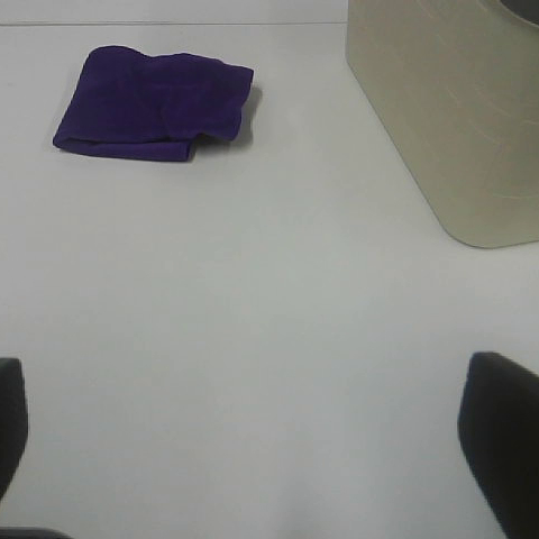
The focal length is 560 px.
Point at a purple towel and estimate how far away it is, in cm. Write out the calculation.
Pixel: (154, 101)
Opposite edges: (72, 97), (242, 116)
Size in pixels = sqrt((242 - 72)**2 + (116 - 97)**2) = 171 px
Actual size ~ 16.7 cm
Distance from the camera = focal length * actual size / size in pixels = 560 * 16.7 / 171 = 54.7 cm
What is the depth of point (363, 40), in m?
0.567
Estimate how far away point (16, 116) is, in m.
0.569
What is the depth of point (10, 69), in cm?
62.6
